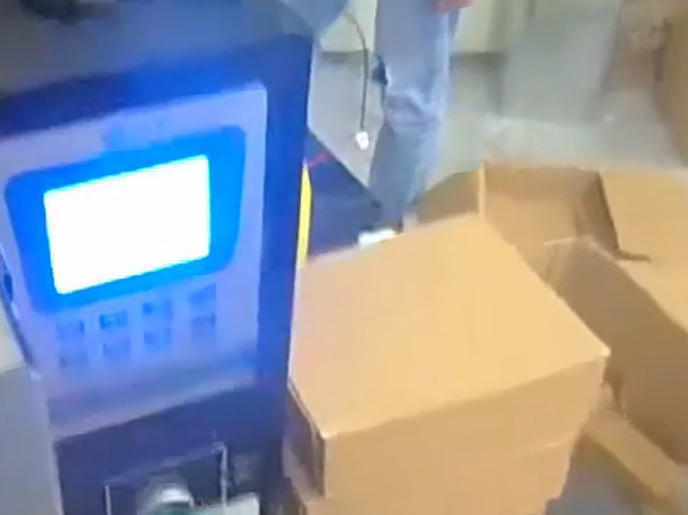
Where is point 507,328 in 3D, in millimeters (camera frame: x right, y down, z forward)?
(84, 38, 542)

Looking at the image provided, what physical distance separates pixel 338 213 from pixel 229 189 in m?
0.656

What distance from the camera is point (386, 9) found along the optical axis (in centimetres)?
160.2

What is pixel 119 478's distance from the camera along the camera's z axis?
17.24 inches

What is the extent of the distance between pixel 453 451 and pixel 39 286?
259mm

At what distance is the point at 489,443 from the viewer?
535mm

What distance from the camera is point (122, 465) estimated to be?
0.436m

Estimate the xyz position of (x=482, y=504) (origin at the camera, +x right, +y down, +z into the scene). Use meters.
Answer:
(0.074, 0.137, 0.560)

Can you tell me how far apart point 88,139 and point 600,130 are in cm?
207.1

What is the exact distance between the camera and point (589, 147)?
2.306 metres

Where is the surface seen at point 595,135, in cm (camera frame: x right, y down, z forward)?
(53.9, -26.9, 229.0)

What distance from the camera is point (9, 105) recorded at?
301 millimetres

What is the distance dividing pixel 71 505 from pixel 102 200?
0.167 m

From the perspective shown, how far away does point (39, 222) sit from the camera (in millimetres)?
330

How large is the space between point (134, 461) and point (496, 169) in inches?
53.86

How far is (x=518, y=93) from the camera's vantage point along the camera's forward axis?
90.31 inches

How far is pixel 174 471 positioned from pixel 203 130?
0.609ft

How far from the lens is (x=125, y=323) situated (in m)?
0.381
